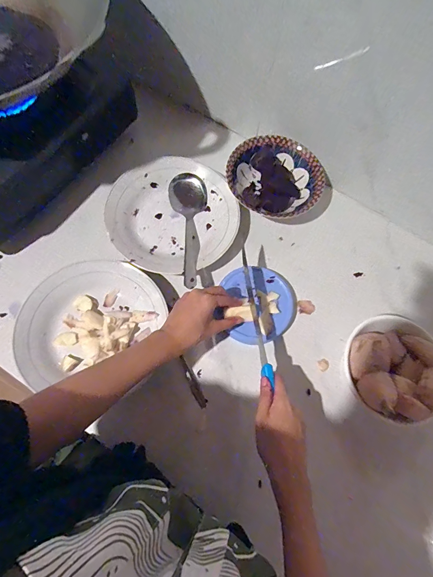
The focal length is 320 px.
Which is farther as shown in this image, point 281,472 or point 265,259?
point 265,259

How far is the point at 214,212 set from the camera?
1.881 ft

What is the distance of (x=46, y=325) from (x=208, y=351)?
0.250 metres

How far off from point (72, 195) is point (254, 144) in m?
0.334

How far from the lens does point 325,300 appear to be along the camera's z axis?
55.1 cm

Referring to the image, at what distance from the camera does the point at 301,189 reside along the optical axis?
0.589 meters

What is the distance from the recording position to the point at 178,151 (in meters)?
0.709

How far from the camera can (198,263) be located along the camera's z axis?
517 millimetres

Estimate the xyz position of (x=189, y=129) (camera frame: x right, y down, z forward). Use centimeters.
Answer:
(-5.9, -34.6, 70.0)

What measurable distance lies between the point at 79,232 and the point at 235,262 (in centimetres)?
28.7

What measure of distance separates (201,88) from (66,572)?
0.693 meters

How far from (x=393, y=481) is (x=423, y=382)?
6.28 inches

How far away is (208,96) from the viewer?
62.0cm

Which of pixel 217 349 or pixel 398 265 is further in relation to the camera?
pixel 398 265

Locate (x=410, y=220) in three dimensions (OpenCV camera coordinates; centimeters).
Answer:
(36.4, -12.8, 60.1)

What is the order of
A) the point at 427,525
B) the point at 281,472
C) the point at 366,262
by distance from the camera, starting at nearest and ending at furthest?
the point at 281,472
the point at 427,525
the point at 366,262

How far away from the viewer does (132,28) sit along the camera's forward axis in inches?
19.76

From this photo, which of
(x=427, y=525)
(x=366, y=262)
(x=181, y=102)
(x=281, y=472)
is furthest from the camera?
(x=181, y=102)

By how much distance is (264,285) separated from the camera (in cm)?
52.4

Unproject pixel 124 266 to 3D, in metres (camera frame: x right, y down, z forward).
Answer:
(-0.146, -0.036, 0.507)

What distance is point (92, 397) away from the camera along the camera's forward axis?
33.8 centimetres

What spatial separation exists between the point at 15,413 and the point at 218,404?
0.916 feet
